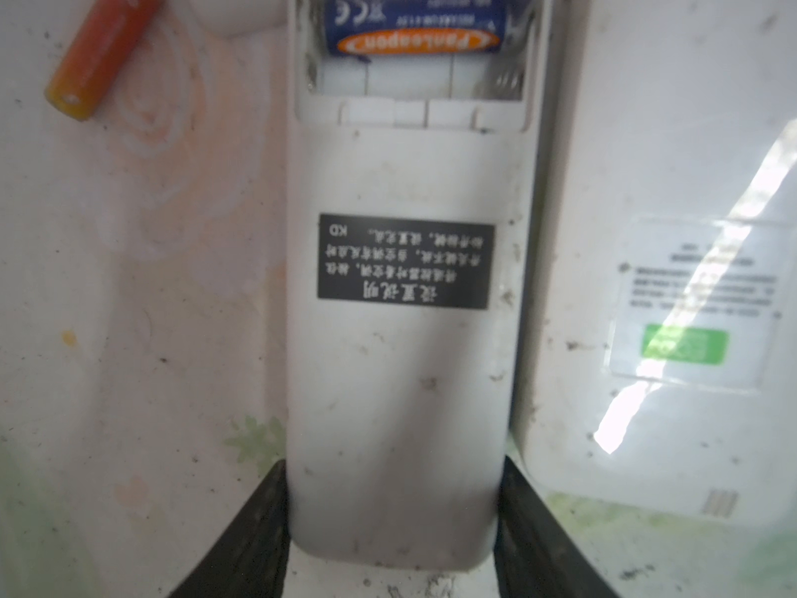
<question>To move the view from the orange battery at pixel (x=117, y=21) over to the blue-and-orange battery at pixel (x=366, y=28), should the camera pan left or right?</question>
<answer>Right</answer>
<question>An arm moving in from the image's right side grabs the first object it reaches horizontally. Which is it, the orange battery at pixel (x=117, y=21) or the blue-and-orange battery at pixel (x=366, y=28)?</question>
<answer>The blue-and-orange battery</answer>
